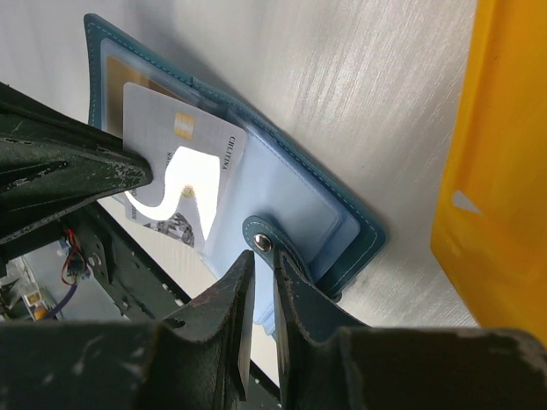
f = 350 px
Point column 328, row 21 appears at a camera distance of 10.6 centimeters.
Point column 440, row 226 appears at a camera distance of 10.6 centimeters.
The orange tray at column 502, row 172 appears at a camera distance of 8.6 centimeters.
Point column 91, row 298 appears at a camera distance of 45.0 centimeters.
